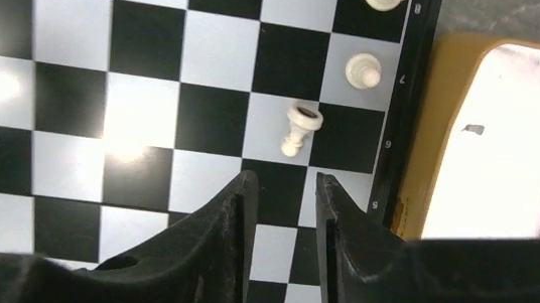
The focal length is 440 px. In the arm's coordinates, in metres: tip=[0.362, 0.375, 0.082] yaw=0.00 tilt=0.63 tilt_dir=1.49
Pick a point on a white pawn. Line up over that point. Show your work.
White pawn: at (305, 118)
Spot straight below the gripper: (284, 140)
Offset right in the image ≈ 0.009 m
Offset up in the image ≈ 0.011 m
Image right, in the arm's axes = (cos(yaw), sin(yaw)) = (cos(0.00), sin(0.00)) = (1.000, 0.000)
Image up, in the arm's axes = (-sin(yaw), cos(yaw)) = (0.000, 1.000)
Move = offset right · image right + offset up · image up = 0.009 · (1.000, 0.000) + 0.011 · (0.000, 1.000) = (0.009, 0.011) m
Goal = tip + move = (0.362, 0.375) + (0.009, 0.011) = (0.371, 0.386) m
Length of the move = √(0.009² + 0.011²) = 0.014 m
Lined up before the move (within 0.02 m)? 0.014 < 0.02, so yes
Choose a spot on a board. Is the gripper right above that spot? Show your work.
Board: at (109, 27)
Spot straight below the gripper: (284, 140)
Offset right in the image ≈ -0.075 m
Offset up in the image ≈ 0.051 m
Image right, in the arm's axes = (cos(yaw), sin(yaw)) = (cos(0.00), sin(0.00)) = (1.000, 0.000)
Image up, in the arm's axes = (-sin(yaw), cos(yaw)) = (0.000, 1.000)
Move = offset right · image right + offset up · image up = -0.075 · (1.000, 0.000) + 0.051 · (0.000, 1.000) = (-0.075, 0.051) m
Goal = tip + move = (0.362, 0.375) + (-0.075, 0.051) = (0.287, 0.426) m
Length of the move = √((-0.075)² + 0.051²) = 0.091 m
Lined up (within 0.02 m)? 0.091 ≥ 0.02, so no
